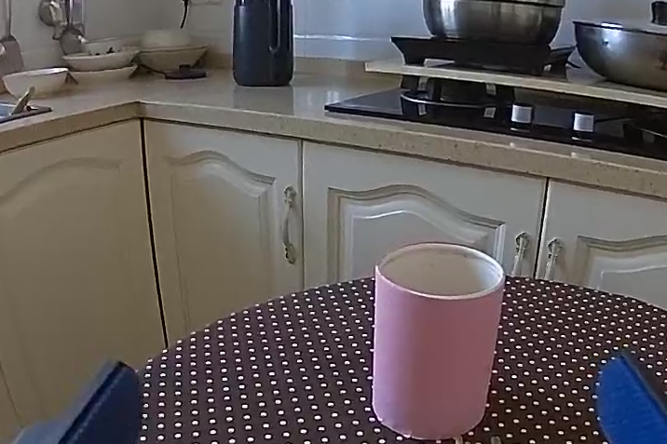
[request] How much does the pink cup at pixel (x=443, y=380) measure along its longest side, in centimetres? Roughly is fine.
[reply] Approx. 13 cm.
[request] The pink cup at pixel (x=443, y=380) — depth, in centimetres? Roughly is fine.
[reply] Approx. 34 cm.
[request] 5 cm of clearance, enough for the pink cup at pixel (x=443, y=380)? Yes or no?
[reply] No.
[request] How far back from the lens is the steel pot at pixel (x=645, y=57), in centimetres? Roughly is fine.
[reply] Approx. 80 cm.
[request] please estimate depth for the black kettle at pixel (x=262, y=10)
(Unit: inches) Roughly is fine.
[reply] Approx. 48 in.
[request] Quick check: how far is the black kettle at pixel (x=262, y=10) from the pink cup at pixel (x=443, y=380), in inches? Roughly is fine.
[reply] Approx. 42 in.
